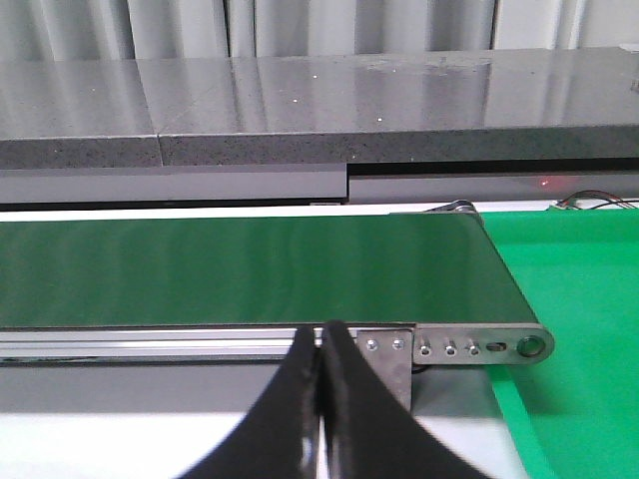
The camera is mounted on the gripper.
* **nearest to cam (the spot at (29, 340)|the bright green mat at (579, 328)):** The spot at (29, 340).
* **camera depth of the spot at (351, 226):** 409 mm.
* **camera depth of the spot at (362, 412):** 76 mm.
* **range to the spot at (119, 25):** 1120 mm.
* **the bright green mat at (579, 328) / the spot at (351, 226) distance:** 194 mm.
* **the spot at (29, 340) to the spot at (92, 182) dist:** 348 mm.
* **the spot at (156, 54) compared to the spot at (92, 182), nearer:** The spot at (92, 182).
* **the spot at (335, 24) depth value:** 1112 mm.
